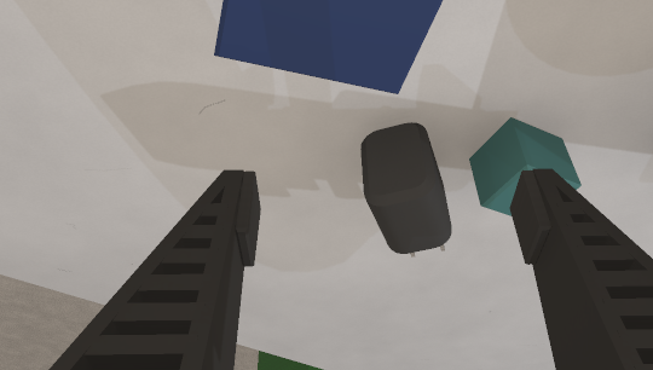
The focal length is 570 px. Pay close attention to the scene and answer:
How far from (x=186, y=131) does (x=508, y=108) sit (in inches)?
4.84

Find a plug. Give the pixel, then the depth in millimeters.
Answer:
[405,189], 195 millimeters

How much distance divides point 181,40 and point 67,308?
7.471 ft

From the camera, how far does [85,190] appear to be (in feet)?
0.811

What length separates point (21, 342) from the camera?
2416 millimetres

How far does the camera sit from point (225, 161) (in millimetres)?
234

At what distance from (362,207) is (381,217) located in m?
0.055

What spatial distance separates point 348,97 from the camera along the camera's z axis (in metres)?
0.208

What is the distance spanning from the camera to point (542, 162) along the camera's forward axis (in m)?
0.205

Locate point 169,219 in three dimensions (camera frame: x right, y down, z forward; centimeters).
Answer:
(-7.1, 1.5, 26.4)

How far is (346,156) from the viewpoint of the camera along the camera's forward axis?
233 mm

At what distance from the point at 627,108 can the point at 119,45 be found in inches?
7.32

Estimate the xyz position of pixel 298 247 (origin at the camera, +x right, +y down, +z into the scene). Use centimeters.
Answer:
(-1.4, 3.0, 28.2)

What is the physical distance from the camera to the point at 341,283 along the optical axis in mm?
309

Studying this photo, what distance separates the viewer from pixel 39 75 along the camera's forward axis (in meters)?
0.200
